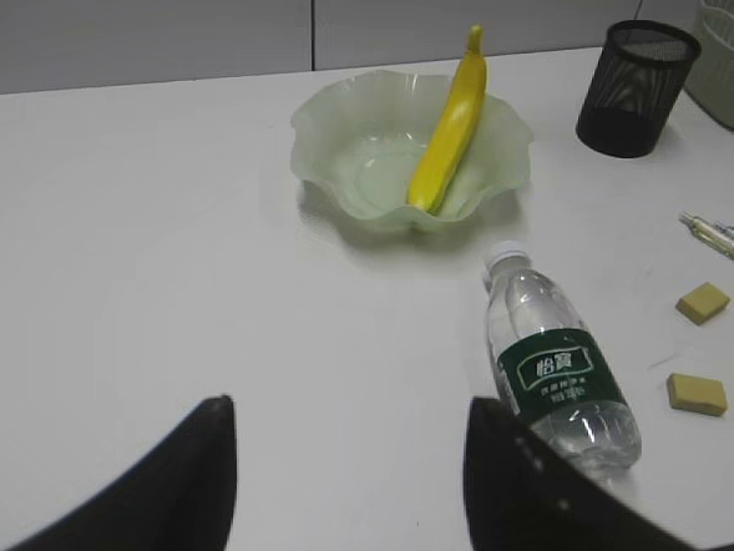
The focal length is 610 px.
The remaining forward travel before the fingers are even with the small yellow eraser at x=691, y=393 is 25.1 centimetres.
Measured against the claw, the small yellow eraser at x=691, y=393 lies right.
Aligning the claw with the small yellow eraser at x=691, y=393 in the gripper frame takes 22.7 centimetres right and 14.0 centimetres down.
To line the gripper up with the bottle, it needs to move 12.5 centimetres right.
